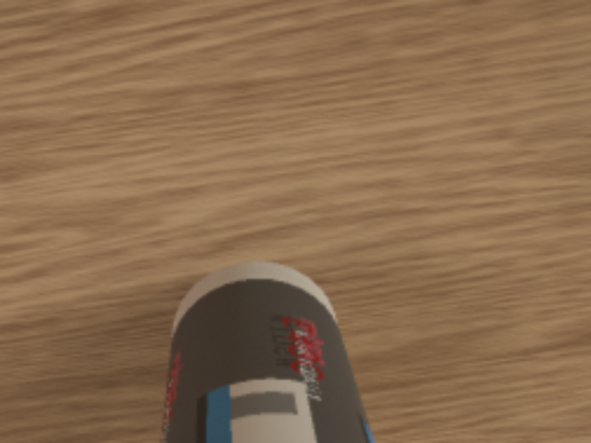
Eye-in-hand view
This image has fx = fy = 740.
Q1. whats closer to the camera the point at (514, 64) or the point at (573, 437)
A1. The point at (514, 64).

Q2. Would you say the bottle at (270, 439) lies more than 0.1 meters from where the camera is? Answer yes or no.
A2. Yes.

Q3. Quick one: depth of the point at (364, 144) in meters?
A3. 0.267 meters.

Q4. Which one's further back, the point at (170, 301) or the point at (228, 430)?
A4. The point at (170, 301).

